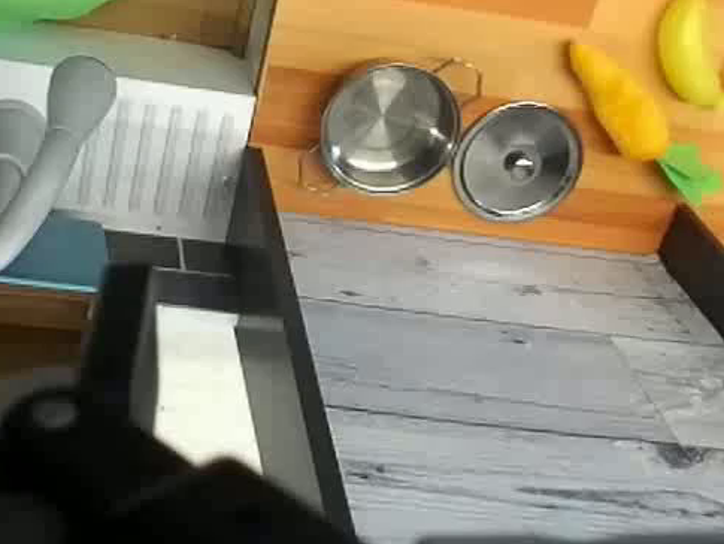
**Depth reading at the lid seen at 520,151? In cm, please.**
80.7

**Jaw opening for the lid seen at 520,151? In cm, please.**
9.6

**What distance separates the yellow banana toy seen at 685,59 from the camera? In cm, please.**
78.9

**need distance the yellow banana toy seen at 685,59 to the lid seen at 520,151
In cm, please.**
13.4

